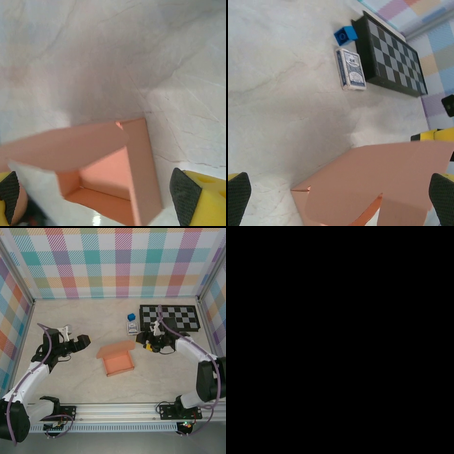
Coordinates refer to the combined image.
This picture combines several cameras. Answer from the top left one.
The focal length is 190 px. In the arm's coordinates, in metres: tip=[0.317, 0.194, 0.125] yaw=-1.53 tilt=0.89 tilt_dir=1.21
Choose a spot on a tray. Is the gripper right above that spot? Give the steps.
Tray: at (133, 160)
Spot straight below the gripper: (194, 133)
Error right in the image ≈ -0.043 m
Error up in the image ≈ -0.028 m
Image right, in the arm's axes = (cos(yaw), sin(yaw)) = (cos(-1.53), sin(-1.53)) = (0.041, -0.999)
Image up, in the arm's axes = (-sin(yaw), cos(yaw)) = (0.999, 0.041)
Move = error right · image right + error up · image up = -0.043 · (0.041, -0.999) + (-0.028) · (0.999, 0.041) = (-0.030, 0.042) m
Goal = tip + move = (0.317, 0.194) + (-0.030, 0.042) = (0.287, 0.236) m
Length of the move = √((-0.030)² + 0.042²) = 0.052 m
Lined up (within 0.02 m)? 0.052 ≥ 0.02, so no
